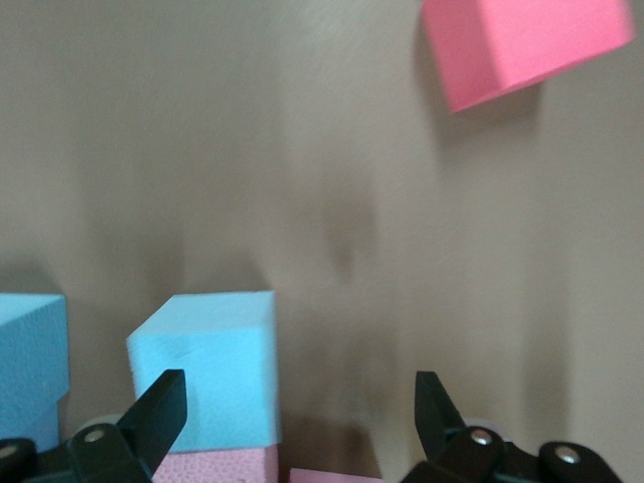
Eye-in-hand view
the spot at <263, 192> distance from lens: 8.8 inches.
3D dist the spot at <202, 408> to the spot at <463, 394>: 6.6 inches.
distance between the spot at <407, 50> and the spot at <263, 192>: 4.5 inches.
Euclidean the spot at <573, 65>–the spot at <108, 349>: 11.3 inches.
farther target (the spot at <202, 408>, the spot at <108, 349>): The spot at <108, 349>.
depth of the spot at <573, 65>: 6.9 inches.
distance camera to the spot at <407, 50>: 8.6 inches.
